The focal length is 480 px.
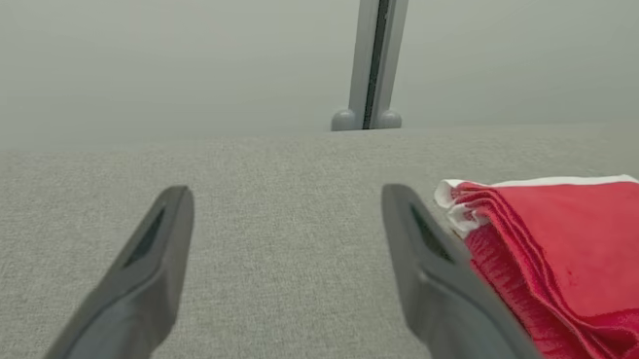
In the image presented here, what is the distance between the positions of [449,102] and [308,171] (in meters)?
0.503

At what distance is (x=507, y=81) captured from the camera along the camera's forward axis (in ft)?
2.615

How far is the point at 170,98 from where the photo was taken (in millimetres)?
706

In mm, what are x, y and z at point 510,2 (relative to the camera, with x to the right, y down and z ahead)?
(287, -267, 720)

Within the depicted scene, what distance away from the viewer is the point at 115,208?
1.022 feet

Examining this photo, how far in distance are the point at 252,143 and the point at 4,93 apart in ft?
1.514

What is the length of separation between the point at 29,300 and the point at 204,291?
0.091 metres

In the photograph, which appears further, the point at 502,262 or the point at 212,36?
the point at 212,36

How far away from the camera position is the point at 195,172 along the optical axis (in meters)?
0.362

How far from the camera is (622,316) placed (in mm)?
177

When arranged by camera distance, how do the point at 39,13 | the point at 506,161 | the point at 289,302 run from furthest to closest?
the point at 39,13 → the point at 506,161 → the point at 289,302

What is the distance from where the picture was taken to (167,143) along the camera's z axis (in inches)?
16.15

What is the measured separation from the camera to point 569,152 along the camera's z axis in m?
0.421

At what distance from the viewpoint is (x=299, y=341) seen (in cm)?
22.8

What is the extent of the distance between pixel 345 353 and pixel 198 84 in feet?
1.845

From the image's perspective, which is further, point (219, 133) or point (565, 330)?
point (219, 133)

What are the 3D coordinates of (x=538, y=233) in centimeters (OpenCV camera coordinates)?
(9.7, 2.4, 21.6)

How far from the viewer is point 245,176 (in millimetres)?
358

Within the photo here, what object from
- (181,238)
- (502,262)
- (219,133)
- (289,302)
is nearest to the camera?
(181,238)

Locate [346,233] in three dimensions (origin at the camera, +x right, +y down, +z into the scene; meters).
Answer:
(0.017, 0.034, 0.299)

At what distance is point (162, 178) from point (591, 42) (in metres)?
0.742

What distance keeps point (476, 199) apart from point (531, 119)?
2.215 feet

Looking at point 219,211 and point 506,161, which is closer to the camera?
point 219,211
